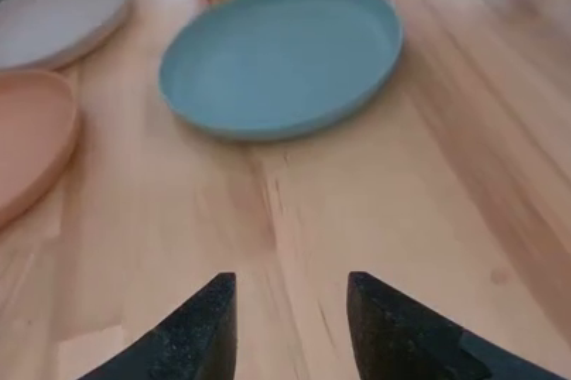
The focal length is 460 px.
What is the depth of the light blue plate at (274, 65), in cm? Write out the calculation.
True size ≈ 18.2 cm
Edges: (165, 100), (399, 22)
Size in pixels = sqrt((399 - 165)^2 + (100 - 22)^2) = 247 px
Depth = focal length * true size / size in pixels = 460 * 18.2 / 247 = 33.9 cm
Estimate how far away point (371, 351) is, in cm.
8.9
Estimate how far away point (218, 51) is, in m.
0.384
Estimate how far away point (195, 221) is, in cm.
28.1
